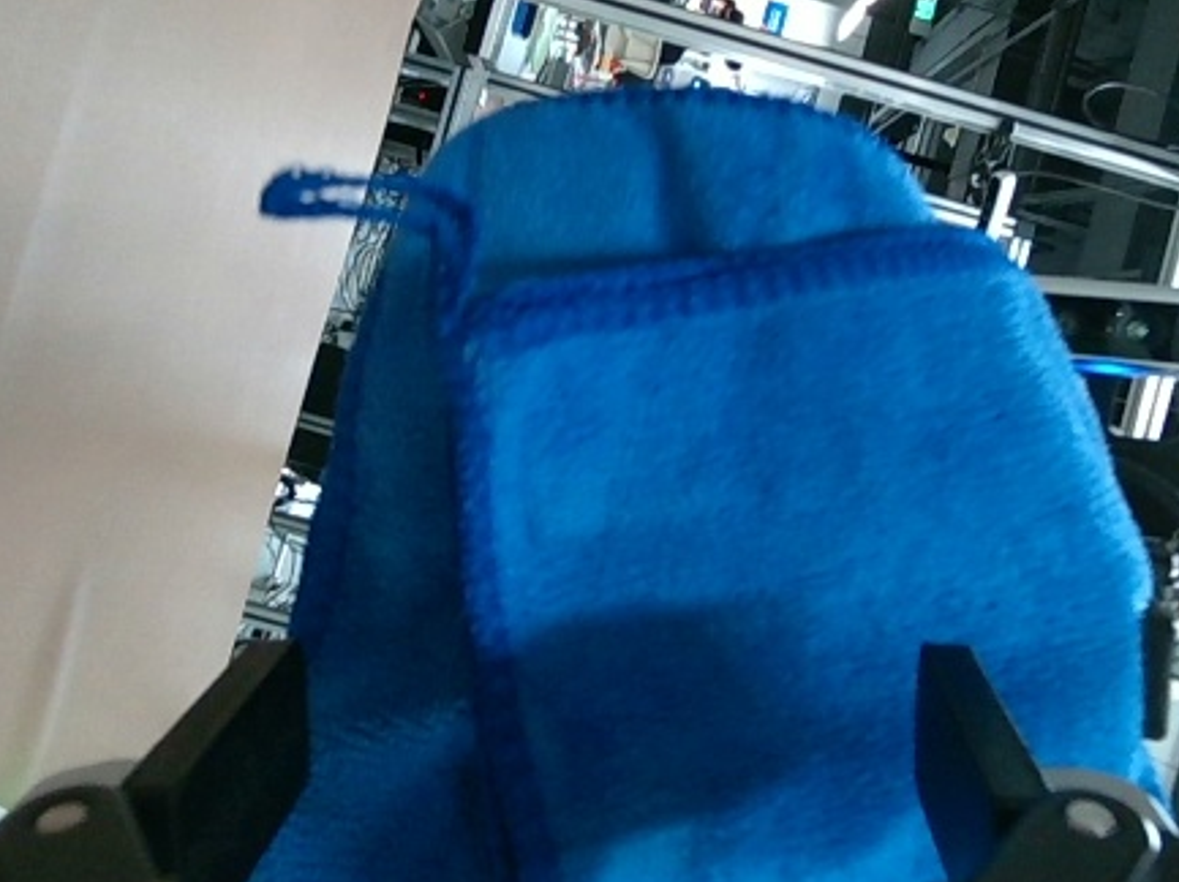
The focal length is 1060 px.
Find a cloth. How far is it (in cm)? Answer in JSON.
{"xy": [709, 431], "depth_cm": 16.0}
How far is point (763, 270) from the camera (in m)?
0.163
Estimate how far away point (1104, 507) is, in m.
0.168
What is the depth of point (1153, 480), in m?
0.291
